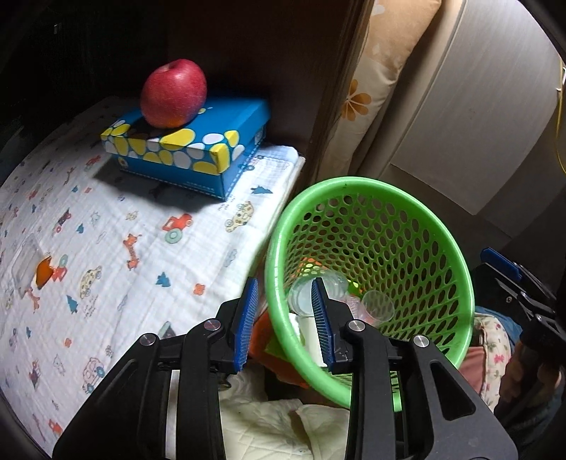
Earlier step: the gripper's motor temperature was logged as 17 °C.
Estimate how far the green perforated basket at (x=442, y=248) lies from the red apple at (x=173, y=94) in the physical scene. Roughly is fine. Reply in plain English.

approx 39 cm

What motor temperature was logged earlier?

The logged motor temperature was 17 °C.

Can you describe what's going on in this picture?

A black gripper is near a bed with a printed sheet, where a fruit rests on a box, and beside it a basket holds some clear containers.

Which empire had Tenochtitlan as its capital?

The Aztec Empire

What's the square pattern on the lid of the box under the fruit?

It has dots, not squares.

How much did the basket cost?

I can't tell its price from a photo.

